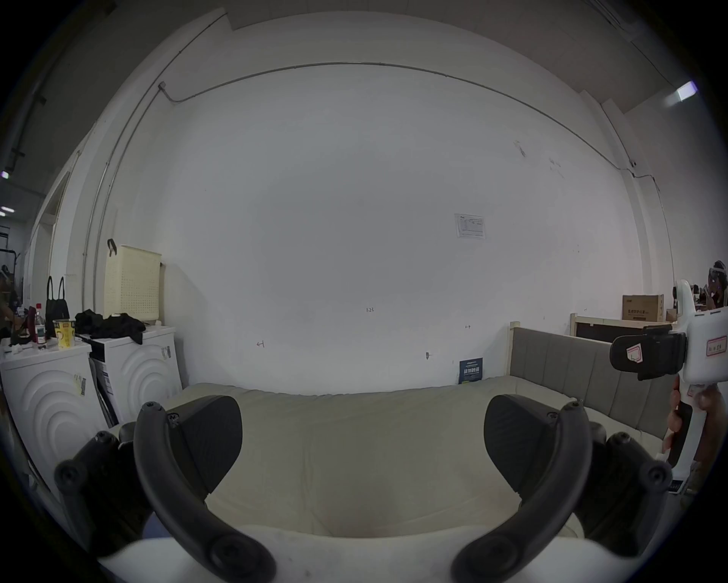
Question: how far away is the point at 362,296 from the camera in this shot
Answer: It's roughly 119.9 centimeters from the lens.

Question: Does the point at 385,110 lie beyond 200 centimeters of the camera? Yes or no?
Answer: no

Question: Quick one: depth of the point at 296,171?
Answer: It's 118.7 centimeters away.

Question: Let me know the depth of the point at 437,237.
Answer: Approximately 123.5 centimeters.

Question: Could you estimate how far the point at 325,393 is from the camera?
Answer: The depth is 116.4 centimeters.

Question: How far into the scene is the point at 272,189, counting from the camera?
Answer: The depth is 117.5 centimeters.

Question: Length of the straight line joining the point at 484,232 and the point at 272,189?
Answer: I get 139.4 centimeters.

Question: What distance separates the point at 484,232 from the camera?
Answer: The camera is 125.7 centimeters from the point at 484,232.

